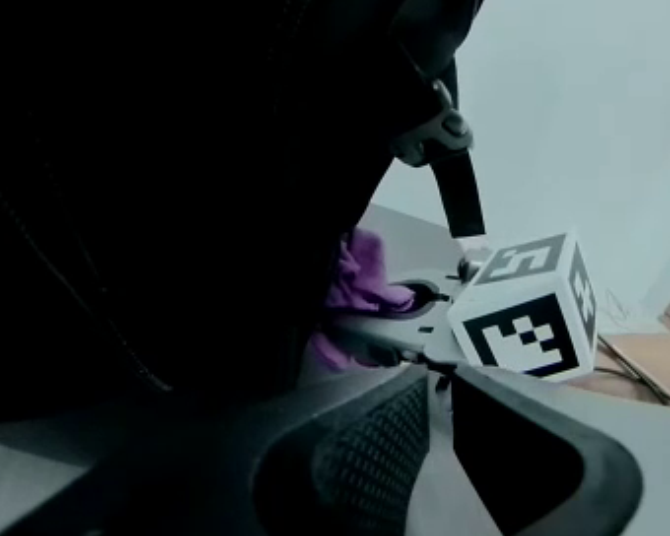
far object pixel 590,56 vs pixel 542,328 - pixel 590,56
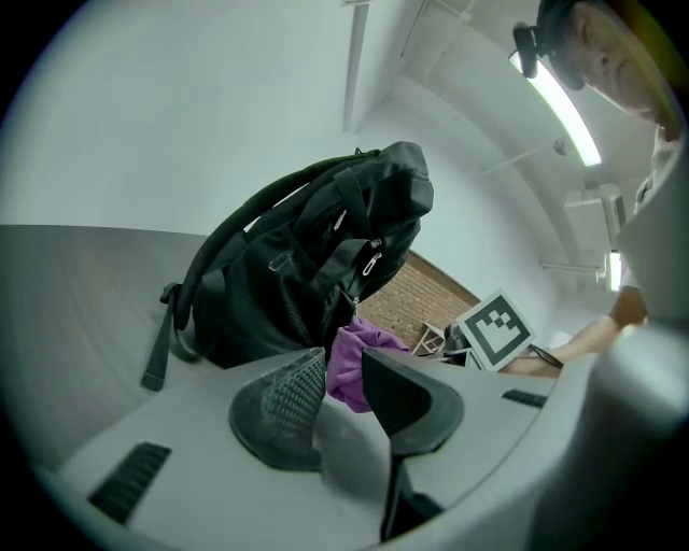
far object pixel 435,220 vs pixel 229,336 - pixel 435,220
